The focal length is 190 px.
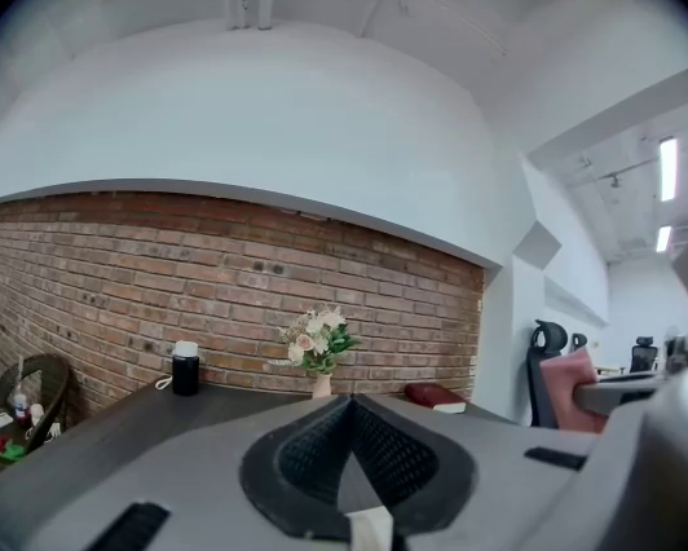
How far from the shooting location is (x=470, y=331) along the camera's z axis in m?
0.89

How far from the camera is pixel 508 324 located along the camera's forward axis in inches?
30.13

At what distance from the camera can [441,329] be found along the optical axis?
0.84m

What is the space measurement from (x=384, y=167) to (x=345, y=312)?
59.6cm

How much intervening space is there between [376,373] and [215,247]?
791 mm

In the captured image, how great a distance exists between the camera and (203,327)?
58.5 cm

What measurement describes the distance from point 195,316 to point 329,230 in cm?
59.0

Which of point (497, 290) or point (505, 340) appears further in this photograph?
point (497, 290)

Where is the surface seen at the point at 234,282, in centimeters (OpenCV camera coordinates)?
(-38.9, 2.0, 64.4)

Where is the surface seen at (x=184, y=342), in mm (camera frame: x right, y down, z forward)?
(-494, 193, 481)

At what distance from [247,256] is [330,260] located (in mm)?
308

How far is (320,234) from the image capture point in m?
0.76

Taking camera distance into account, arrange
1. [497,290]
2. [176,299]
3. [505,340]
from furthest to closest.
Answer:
1. [497,290]
2. [505,340]
3. [176,299]

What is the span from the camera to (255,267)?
67.3cm

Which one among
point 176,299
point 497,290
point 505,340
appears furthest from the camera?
point 497,290

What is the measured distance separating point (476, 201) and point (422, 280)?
52.3cm

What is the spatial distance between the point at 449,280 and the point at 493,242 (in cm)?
31.6

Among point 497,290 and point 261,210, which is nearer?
point 261,210

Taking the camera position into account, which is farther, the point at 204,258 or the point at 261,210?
the point at 261,210

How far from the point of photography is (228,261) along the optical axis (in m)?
0.65

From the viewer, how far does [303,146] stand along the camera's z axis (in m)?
0.65

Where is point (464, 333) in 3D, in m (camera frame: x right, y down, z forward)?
(0.631, 0.290, 0.882)

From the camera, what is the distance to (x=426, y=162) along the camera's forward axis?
803mm
